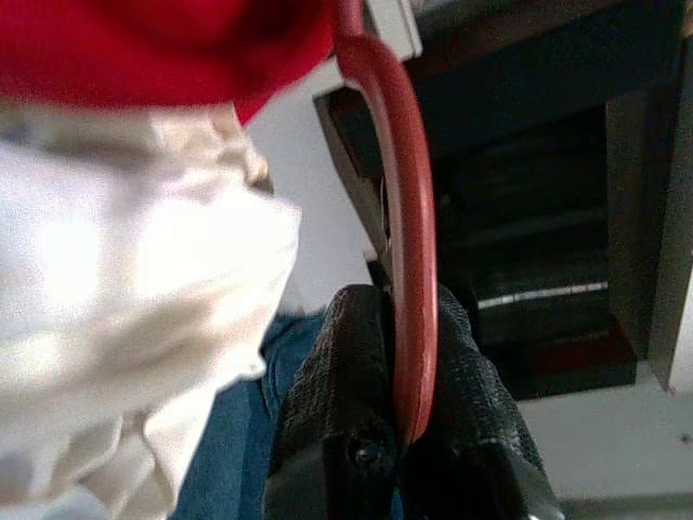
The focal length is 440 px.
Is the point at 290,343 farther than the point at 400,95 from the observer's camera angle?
Yes

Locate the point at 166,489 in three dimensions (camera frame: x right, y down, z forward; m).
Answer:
(-0.083, 0.107, 0.199)

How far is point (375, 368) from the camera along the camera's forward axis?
6.5 centimetres

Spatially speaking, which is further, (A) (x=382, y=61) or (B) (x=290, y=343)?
(B) (x=290, y=343)

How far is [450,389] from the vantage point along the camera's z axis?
0.061m

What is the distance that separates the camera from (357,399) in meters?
0.060

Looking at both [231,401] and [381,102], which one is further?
[231,401]

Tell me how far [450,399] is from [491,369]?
1.1 cm

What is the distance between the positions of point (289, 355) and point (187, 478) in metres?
0.112

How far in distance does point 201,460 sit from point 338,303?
0.205m

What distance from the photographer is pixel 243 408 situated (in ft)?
0.947

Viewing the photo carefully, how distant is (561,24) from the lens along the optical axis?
0.963m

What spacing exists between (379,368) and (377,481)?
1.5 centimetres

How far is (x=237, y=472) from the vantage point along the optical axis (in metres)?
0.270

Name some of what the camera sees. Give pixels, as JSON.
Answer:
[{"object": "red hanger", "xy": [406, 238]}]

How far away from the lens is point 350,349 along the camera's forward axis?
6.7 cm

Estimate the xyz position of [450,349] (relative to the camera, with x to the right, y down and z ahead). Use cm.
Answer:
(1.6, 1.4, 6.6)

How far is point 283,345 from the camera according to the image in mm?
321
